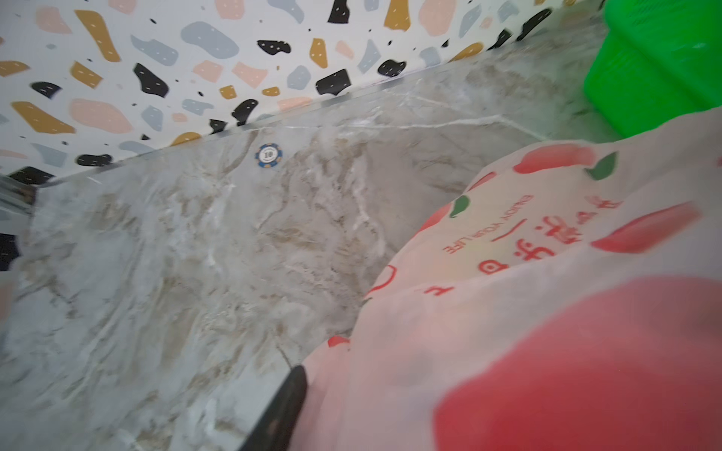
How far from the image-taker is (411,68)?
0.428 m

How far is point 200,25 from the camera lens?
0.986 feet

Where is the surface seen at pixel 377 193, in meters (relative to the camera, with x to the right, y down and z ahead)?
(0.028, -0.055, 0.337)

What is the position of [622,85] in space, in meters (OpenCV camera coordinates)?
(0.320, -0.172, 0.303)

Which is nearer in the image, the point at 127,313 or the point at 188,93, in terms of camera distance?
the point at 127,313

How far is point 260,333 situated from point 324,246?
0.118 meters

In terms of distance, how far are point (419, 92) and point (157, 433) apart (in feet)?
1.710

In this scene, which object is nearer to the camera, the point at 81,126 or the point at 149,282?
the point at 149,282

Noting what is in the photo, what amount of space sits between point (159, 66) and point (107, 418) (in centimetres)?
39.0

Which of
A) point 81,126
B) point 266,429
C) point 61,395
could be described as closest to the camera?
point 266,429

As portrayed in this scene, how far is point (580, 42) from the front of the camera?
1.303ft

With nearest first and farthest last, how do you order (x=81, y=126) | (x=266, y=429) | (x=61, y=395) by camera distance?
1. (x=266, y=429)
2. (x=61, y=395)
3. (x=81, y=126)

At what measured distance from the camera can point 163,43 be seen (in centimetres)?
30.5

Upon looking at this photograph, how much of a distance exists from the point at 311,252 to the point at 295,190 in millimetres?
90

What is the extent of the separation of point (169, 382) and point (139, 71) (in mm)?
356

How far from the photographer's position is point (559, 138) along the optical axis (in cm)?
34.1

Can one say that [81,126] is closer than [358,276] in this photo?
No

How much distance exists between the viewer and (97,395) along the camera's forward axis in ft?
0.917

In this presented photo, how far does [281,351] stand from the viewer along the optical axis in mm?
279

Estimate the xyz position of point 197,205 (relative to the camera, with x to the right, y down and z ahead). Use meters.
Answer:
(-0.224, -0.043, 0.355)

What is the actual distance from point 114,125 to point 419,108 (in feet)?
1.466

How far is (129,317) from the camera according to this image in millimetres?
307

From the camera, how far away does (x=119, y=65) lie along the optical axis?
0.310m
